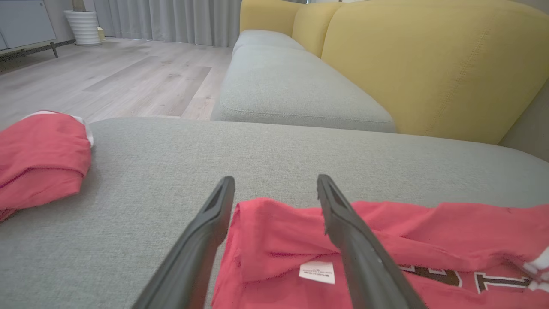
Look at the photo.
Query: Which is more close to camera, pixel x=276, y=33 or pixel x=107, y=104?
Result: Of pixel x=276, y=33 and pixel x=107, y=104, the one in front from the camera's view is pixel x=107, y=104.
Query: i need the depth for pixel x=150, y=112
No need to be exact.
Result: The range from the camera to pixel x=150, y=112 is 1.2m.
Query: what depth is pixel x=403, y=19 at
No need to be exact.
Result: The camera sees pixel x=403, y=19 at a depth of 0.7m.
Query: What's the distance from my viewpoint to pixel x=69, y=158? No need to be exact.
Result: Along the camera's viewing axis, pixel x=69, y=158 is 0.2m out.
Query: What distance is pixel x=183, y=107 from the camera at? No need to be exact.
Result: From the viewpoint of this photo, pixel x=183, y=107 is 1.3m away.
